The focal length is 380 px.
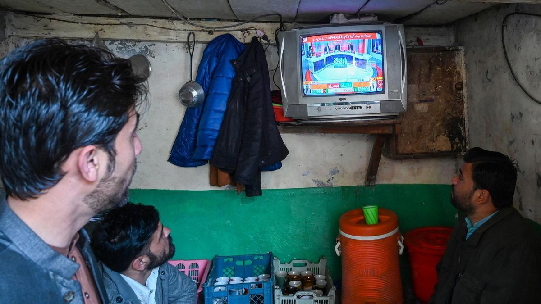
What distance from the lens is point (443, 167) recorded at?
3.09 meters

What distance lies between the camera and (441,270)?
2246mm

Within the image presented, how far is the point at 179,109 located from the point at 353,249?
5.44 ft

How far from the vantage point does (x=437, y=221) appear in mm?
3109

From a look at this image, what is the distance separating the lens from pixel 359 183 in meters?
3.10

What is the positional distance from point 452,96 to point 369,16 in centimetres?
90

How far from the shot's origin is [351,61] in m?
2.39

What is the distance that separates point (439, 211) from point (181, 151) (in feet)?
6.92

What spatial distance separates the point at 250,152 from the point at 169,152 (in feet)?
2.56

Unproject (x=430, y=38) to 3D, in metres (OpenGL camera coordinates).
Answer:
(1.24, 0.88, -2.95)

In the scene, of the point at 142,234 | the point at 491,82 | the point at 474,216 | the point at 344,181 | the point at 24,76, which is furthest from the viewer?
the point at 344,181

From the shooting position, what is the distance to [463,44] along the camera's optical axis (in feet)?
9.37

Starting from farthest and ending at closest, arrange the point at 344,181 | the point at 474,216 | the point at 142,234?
the point at 344,181
the point at 474,216
the point at 142,234

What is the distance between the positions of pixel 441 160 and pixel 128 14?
105 inches

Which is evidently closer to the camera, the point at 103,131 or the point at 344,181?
the point at 103,131

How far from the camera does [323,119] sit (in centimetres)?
255

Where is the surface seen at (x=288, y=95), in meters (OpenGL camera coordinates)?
(0.12, 0.37, -2.52)

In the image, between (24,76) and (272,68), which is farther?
(272,68)

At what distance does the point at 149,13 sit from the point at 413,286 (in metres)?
2.79

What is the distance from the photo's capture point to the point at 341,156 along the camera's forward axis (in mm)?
3072

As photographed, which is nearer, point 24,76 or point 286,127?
point 24,76

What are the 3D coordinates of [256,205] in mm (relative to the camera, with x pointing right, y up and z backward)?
(-115, -430, -3092)

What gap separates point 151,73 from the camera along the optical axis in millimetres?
2951
